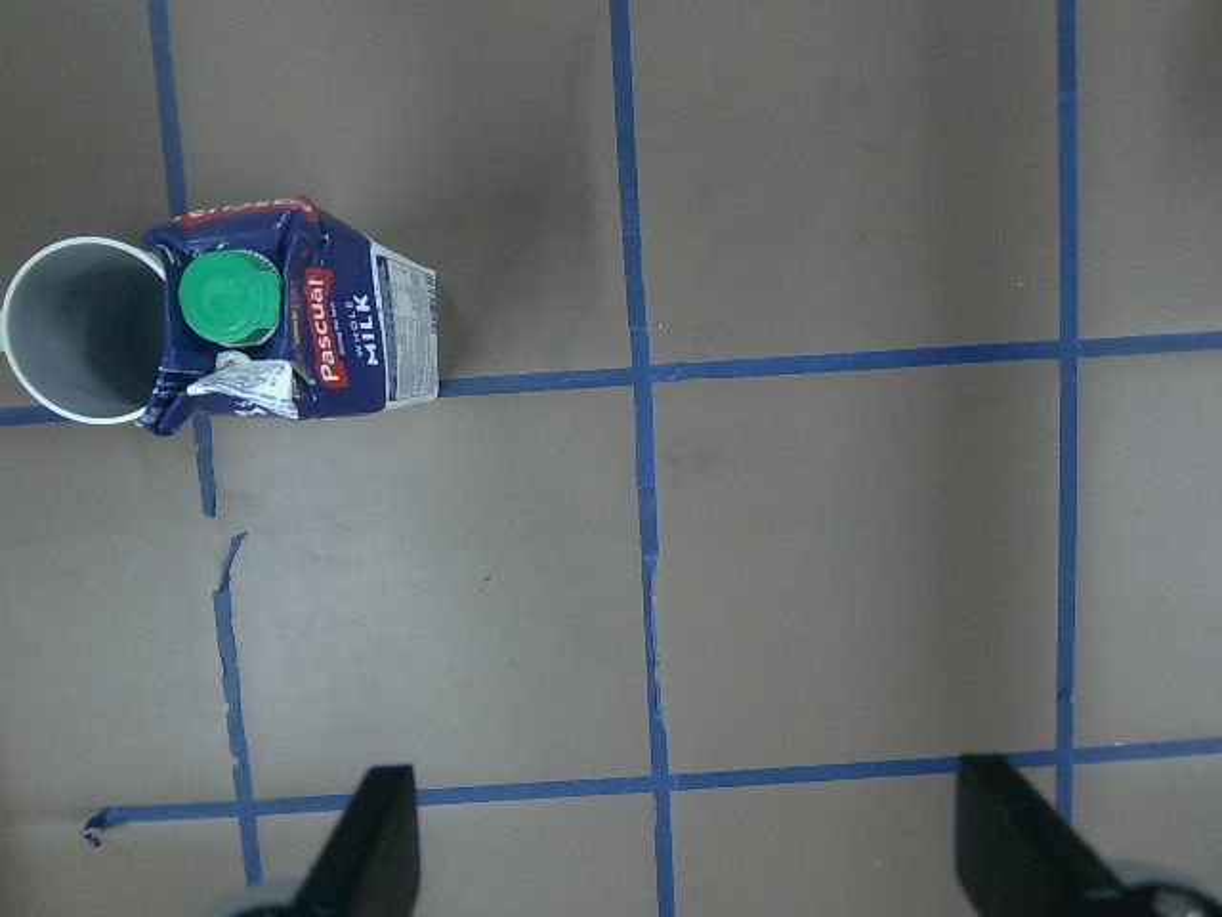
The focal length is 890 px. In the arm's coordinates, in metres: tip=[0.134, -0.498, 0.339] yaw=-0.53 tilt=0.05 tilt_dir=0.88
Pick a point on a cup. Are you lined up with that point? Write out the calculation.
Cup: at (77, 329)
Going straight down, the gripper lands at: (633, 523)
Offset right in the image ≈ -0.275 m
Offset up in the image ≈ 0.110 m
Image right, in the arm's axes = (cos(yaw), sin(yaw)) = (cos(-0.53), sin(-0.53)) = (0.863, -0.506)
Image up, in the arm's axes = (-sin(yaw), cos(yaw)) = (0.506, 0.863)
Move = offset right × image right + offset up × image up = -0.275 × (0.863, -0.506) + 0.110 × (0.506, 0.863) = (-0.182, 0.234) m
Goal = tip + move = (0.134, -0.498) + (-0.182, 0.234) = (-0.048, -0.264) m
Distance to move = √((-0.182)² + 0.234²) = 0.296 m
Lined up (within 0.02 m)? 0.296 ≥ 0.02, so no
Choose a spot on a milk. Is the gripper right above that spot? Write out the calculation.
Milk: at (296, 318)
Going straight down, the gripper lands at: (633, 523)
Offset right in the image ≈ -0.117 m
Offset up in the image ≈ 0.099 m
Image right, in the arm's axes = (cos(yaw), sin(yaw)) = (cos(-0.53), sin(-0.53)) = (0.863, -0.506)
Image up, in the arm's axes = (-sin(yaw), cos(yaw)) = (0.506, 0.863)
Move = offset right × image right + offset up × image up = -0.117 × (0.863, -0.506) + 0.099 × (0.506, 0.863) = (-0.051, 0.145) m
Goal = tip + move = (0.134, -0.498) + (-0.051, 0.145) = (0.083, -0.353) m
Distance to move = √((-0.051)² + 0.145²) = 0.154 m
Lined up (within 0.02 m)? 0.154 ≥ 0.02, so no
